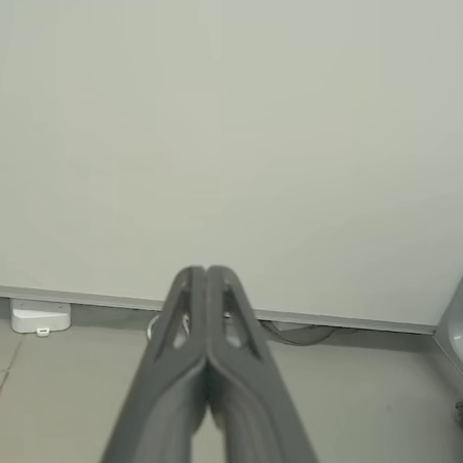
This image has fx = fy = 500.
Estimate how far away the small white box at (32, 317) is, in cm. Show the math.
Physical span ~ 9.5 cm
Opposite edges: (11, 316), (70, 321)
Span in pixels = sqrt((70 - 11)**2 + (321 - 316)**2) = 59 px
Distance = focal length * physical span / span in pixels = 500 * 9.5 / 59 = 80.5 cm
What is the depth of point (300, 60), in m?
0.663
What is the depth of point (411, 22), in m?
0.651
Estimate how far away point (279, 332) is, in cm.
94.7
